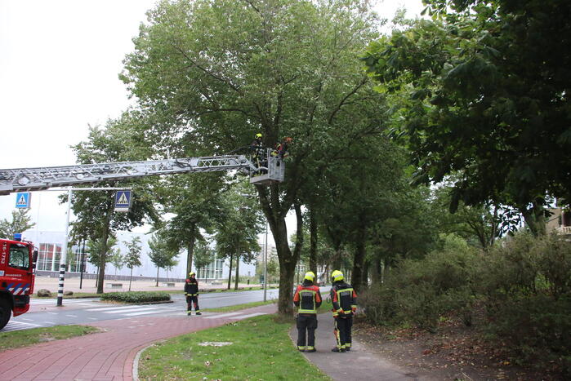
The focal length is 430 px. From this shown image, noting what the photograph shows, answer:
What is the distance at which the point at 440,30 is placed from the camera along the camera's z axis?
20.3ft

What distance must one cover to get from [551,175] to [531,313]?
200 centimetres

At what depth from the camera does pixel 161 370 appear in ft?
24.2

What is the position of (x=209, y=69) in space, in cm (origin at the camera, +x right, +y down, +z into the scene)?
(-246, -391, 1391)

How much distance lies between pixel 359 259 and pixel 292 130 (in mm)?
13129

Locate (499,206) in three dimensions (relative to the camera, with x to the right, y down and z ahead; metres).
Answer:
(4.14, 0.30, 8.31)

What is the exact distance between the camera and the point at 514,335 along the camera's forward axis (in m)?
6.53

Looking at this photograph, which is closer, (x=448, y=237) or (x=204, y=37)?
(x=204, y=37)

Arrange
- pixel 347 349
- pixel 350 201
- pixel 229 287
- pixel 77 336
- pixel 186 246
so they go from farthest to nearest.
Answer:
pixel 229 287 → pixel 186 246 → pixel 350 201 → pixel 77 336 → pixel 347 349

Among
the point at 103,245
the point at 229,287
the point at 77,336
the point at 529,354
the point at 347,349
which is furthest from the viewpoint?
the point at 229,287

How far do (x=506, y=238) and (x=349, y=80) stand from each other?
7369mm

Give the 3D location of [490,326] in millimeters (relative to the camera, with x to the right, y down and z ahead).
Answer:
(3232, 2150, 6770)

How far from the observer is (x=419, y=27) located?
21.2ft

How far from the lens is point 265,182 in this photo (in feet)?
44.7

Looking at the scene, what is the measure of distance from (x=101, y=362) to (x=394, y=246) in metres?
21.4

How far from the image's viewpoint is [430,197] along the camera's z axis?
31.8 meters

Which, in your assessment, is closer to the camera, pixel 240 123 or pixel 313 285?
pixel 313 285

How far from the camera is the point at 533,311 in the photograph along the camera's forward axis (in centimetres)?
627

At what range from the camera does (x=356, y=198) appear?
64.1 ft

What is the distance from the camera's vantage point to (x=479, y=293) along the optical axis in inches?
343

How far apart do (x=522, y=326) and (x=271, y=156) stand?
8.82 metres

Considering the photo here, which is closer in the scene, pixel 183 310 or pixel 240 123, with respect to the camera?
pixel 240 123

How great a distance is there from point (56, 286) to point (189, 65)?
103 ft
